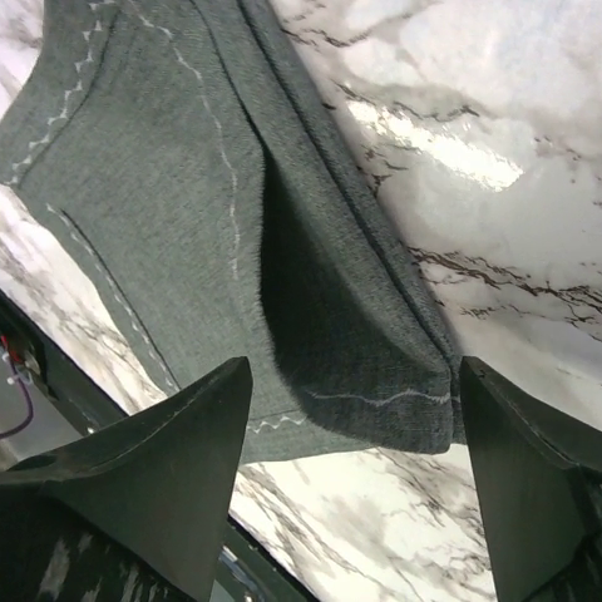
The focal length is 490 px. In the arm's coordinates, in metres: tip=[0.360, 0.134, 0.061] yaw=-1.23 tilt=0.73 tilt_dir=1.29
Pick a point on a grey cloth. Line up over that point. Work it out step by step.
Grey cloth: at (167, 137)
Where the gripper would land: (413, 323)
Error right in the image: about -0.130 m
Error up in the image: about 0.053 m
Image right, in the arm's axes = (cos(yaw), sin(yaw)) = (cos(-1.23), sin(-1.23)) = (0.334, -0.942)
Image up, in the arm's axes = (-sin(yaw), cos(yaw)) = (0.942, 0.334)
Move = error right * image right + error up * image up = -0.130 * (0.334, -0.942) + 0.053 * (0.942, 0.334) = (0.007, 0.140) m
Goal = tip + move = (0.360, 0.134) + (0.007, 0.140) = (0.367, 0.274) m
Distance to move = sqrt(0.007^2 + 0.140^2) = 0.140 m
Lined up before the move (within 0.02 m)? 0.140 >= 0.02, so no
